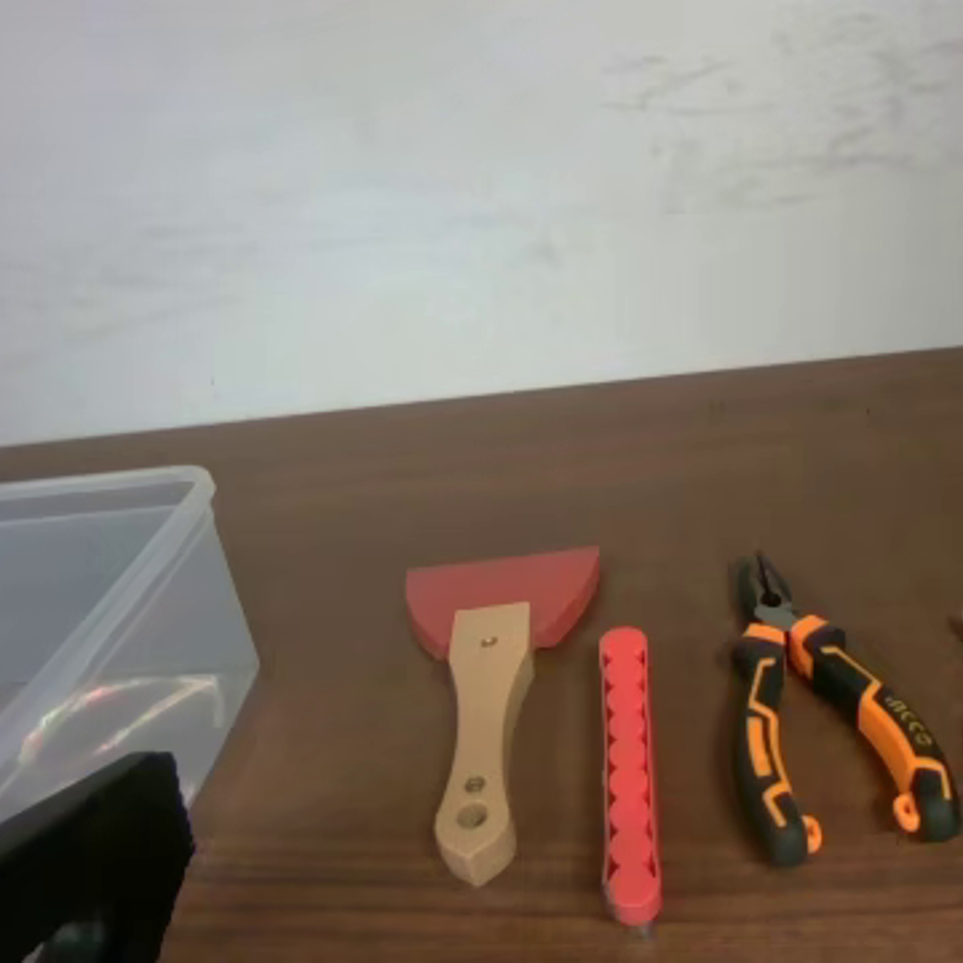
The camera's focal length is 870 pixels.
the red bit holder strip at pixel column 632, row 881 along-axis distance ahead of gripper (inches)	4.4
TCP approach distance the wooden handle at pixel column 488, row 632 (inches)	9.4
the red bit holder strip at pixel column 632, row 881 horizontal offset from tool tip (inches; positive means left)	-0.5
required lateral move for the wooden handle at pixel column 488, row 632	left
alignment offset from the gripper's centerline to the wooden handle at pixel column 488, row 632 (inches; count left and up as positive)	[1.8, -5.6]
